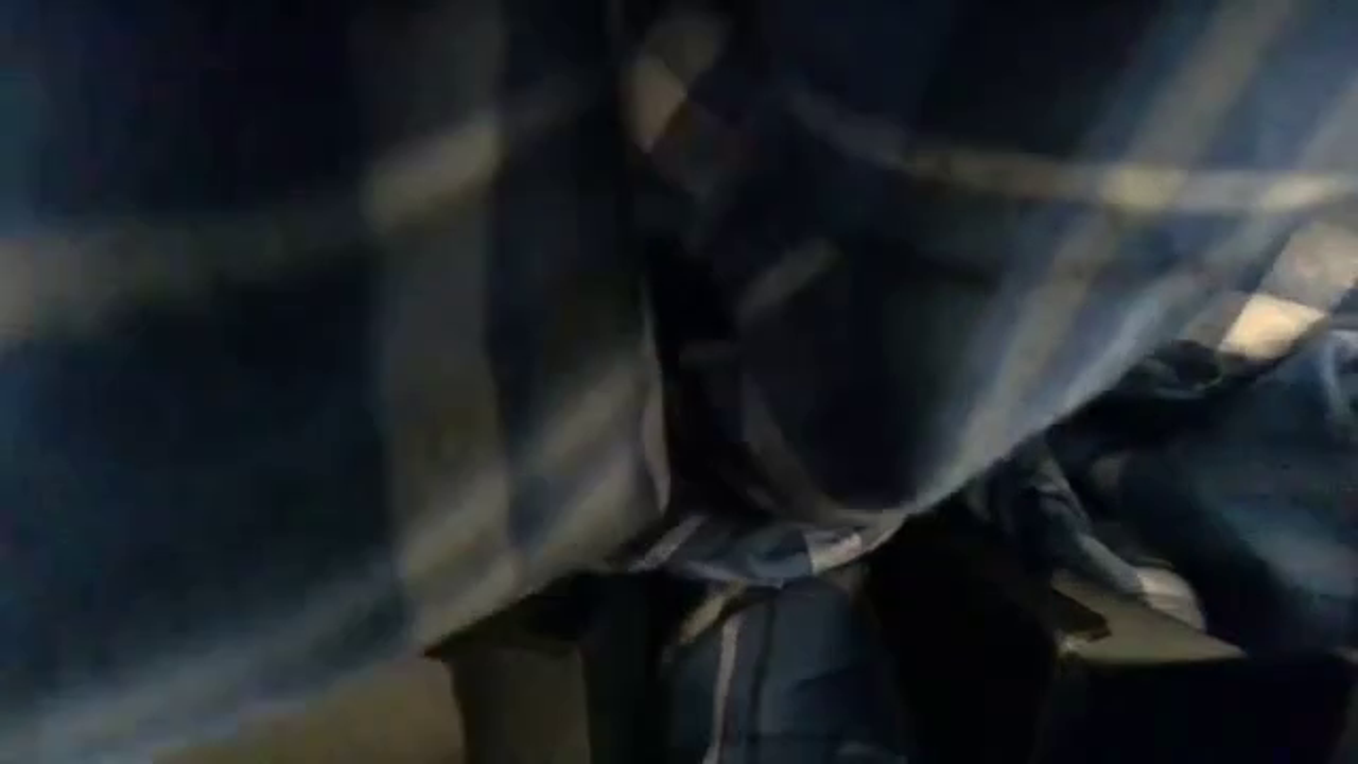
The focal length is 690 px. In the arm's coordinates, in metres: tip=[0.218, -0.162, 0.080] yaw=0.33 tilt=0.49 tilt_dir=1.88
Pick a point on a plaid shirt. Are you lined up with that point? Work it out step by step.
Plaid shirt: pixel (991, 183)
Where the gripper would land: (748, 507)
Error right in the image ≈ 0.014 m
Error up in the image ≈ 0.027 m
Image right, in the arm's axes = (cos(yaw), sin(yaw)) = (cos(0.33), sin(0.33)) = (0.946, 0.324)
Image up, in the arm's axes = (-sin(yaw), cos(yaw)) = (-0.324, 0.946)
Move = error right × image right + error up × image up = 0.014 × (0.946, 0.324) + 0.027 × (-0.324, 0.946) = (0.004, 0.030) m
Target = tip + move = (0.218, -0.162) + (0.004, 0.030) = (0.222, -0.132) m
Length of the move = √(0.004² + 0.030²) = 0.030 m
Lined up (within 0.02 m)? 0.030 ≥ 0.02, so no
